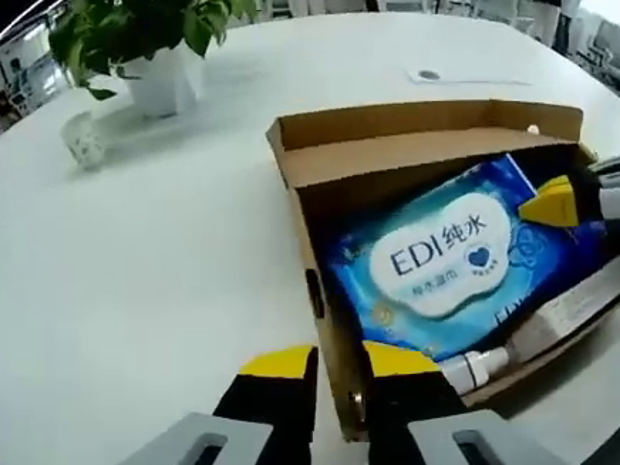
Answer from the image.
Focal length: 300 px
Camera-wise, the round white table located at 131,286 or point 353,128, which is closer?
the round white table located at 131,286

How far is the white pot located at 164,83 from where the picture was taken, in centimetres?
41.1 cm

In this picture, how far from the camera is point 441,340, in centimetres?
17.7 cm

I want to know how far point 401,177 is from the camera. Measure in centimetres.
20.3 cm

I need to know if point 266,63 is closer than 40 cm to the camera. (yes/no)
no

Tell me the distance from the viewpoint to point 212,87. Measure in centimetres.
51.9 cm

